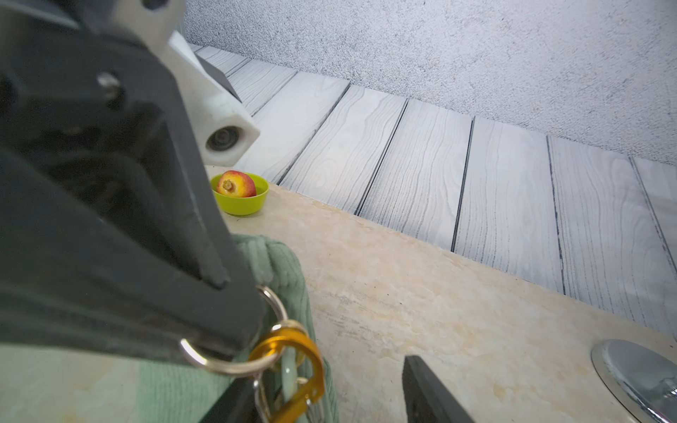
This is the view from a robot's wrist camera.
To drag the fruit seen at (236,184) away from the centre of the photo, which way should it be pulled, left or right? Left.
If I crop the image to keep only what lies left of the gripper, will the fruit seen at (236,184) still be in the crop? Yes.
